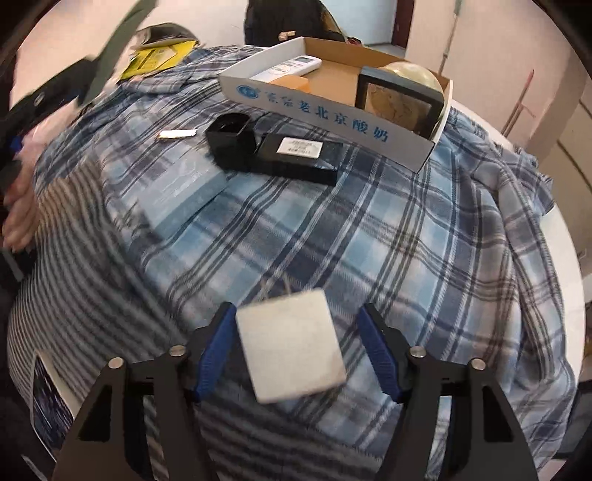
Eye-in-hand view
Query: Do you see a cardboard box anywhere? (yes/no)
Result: Yes
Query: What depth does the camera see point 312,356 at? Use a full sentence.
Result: The z-distance from the camera to point 312,356 is 0.110 metres.
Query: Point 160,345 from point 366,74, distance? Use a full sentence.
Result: Going straight from point 160,345 to point 366,74 covers 0.228 metres.
